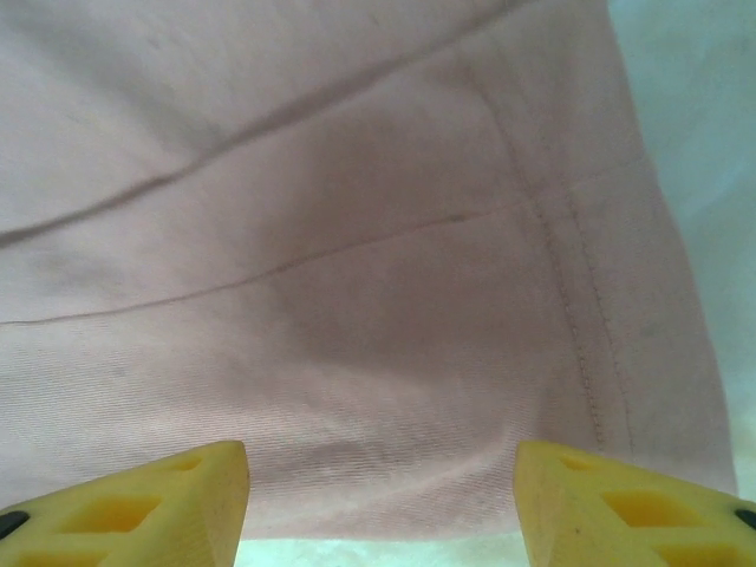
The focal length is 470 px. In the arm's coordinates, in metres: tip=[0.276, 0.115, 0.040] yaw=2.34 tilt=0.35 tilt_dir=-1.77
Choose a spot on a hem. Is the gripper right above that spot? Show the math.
Hem: pixel (652, 319)
Where the gripper would land: (404, 402)
Offset right in the picture ≈ 0.059 m
Offset up in the picture ≈ 0.025 m
Picture right, in the arm's axes = (cos(yaw), sin(yaw)) = (cos(2.34), sin(2.34)) = (-0.696, 0.718)
Picture up, in the arm's axes = (-sin(yaw), cos(yaw)) = (-0.718, -0.696)
Move = offset right × picture right + offset up × picture up = 0.059 × (-0.696, 0.718) + 0.025 × (-0.718, -0.696) = (-0.059, 0.025) m
Goal = tip + move = (0.276, 0.115) + (-0.059, 0.025) = (0.217, 0.140) m
Distance to move = √((-0.059)² + 0.025²) = 0.064 m
Lined up (within 0.02 m)? 0.064 ≥ 0.02, so no
